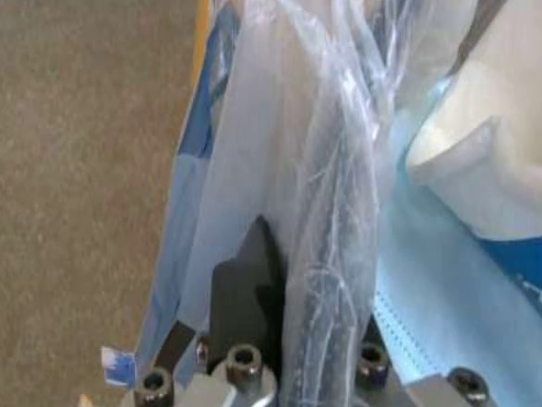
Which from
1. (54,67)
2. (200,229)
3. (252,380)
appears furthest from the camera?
(54,67)

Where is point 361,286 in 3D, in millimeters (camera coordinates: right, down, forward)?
(20, 14, 105)

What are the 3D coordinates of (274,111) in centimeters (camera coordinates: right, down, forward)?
(0.1, -1.9, 13.1)

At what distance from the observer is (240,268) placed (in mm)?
124

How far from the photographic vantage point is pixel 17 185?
52.8 cm

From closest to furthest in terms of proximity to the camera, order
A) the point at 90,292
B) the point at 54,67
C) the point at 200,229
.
the point at 200,229 < the point at 90,292 < the point at 54,67

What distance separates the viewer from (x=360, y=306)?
10.4 centimetres

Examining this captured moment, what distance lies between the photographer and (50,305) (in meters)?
0.47

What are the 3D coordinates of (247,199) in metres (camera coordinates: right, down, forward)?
(-0.008, -0.001, 0.144)

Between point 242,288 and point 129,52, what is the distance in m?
0.63

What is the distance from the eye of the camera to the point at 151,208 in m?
0.56

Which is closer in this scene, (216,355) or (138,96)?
(216,355)

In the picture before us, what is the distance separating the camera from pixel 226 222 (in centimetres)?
15.1

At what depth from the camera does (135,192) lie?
564 mm

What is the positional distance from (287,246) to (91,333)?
0.41 metres

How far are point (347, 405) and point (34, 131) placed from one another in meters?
0.58

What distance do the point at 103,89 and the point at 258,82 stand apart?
0.56m

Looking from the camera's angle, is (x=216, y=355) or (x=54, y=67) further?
(x=54, y=67)

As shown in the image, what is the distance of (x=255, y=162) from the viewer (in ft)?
0.46

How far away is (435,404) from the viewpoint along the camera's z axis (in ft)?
0.28

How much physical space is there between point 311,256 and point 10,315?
457 millimetres

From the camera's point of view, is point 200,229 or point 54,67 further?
point 54,67

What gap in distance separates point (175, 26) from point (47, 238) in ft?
1.14
